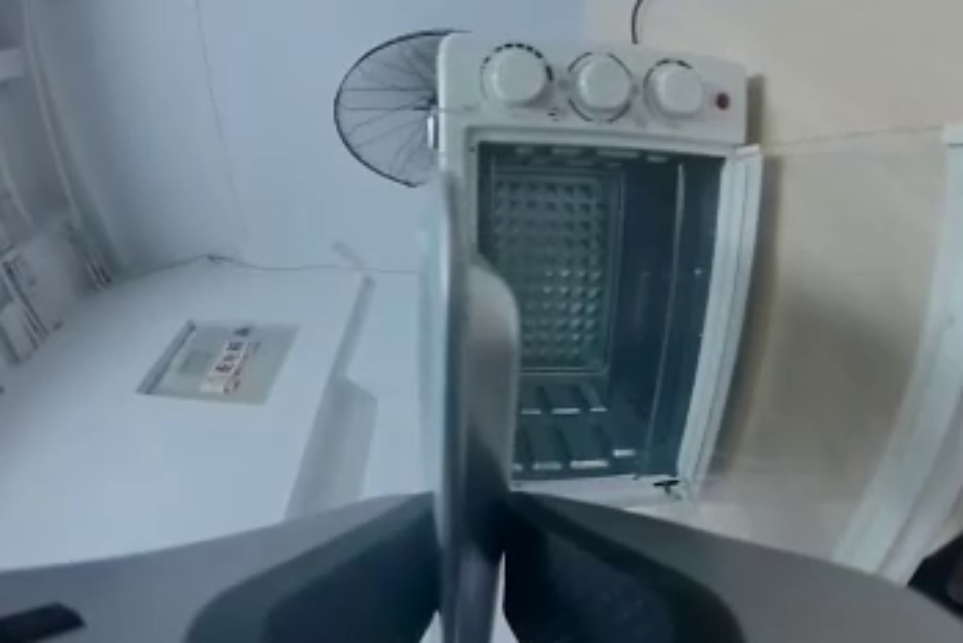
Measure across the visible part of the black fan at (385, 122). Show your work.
Actual size ≈ 46.1 cm
Endpoints: (380, 171), (396, 39)
Apparent size = sqrt((396 - 380)^2 + (171 - 39)^2) = 133 px
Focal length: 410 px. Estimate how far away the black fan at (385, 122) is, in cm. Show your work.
Distance from the camera = focal length * actual size / apparent size = 410 * 46.1 / 133 = 142.1 cm
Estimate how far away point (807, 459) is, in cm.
24.6
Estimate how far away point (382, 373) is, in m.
1.57
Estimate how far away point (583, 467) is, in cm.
40.9
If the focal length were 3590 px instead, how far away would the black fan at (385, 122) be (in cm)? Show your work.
Distance from the camera = focal length * actual size / apparent size = 3590 * 46.1 / 133 = 1244.4 cm
